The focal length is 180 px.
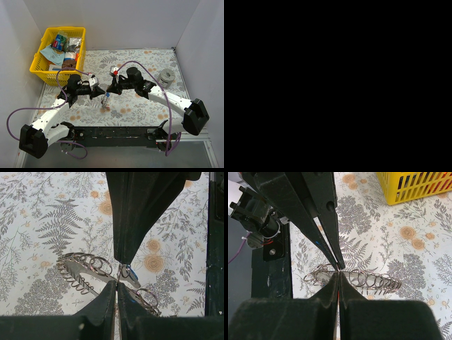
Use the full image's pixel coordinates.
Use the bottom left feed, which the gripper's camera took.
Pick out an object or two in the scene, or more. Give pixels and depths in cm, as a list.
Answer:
- blue key [132,276]: 15.2 cm

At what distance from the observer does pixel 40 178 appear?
0.466 metres

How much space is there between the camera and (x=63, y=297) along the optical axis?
0.325 meters

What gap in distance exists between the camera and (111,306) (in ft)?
0.300

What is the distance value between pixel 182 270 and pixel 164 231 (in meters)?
0.097

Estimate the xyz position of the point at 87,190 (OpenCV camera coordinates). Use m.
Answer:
(-0.062, -0.164, 0.447)

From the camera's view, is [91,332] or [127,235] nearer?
[91,332]

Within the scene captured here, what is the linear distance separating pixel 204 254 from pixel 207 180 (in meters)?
0.236

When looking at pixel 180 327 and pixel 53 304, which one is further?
pixel 53 304

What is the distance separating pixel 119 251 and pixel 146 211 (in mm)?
33

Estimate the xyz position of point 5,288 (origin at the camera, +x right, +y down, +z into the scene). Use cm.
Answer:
(-20.2, 6.1, 33.3)

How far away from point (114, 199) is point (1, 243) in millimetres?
356

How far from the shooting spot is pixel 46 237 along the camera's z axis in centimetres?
38.4

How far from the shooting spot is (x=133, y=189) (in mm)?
101

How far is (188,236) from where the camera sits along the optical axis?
15.20 inches

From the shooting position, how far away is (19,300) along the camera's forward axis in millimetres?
322

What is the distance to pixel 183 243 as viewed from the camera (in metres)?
0.379
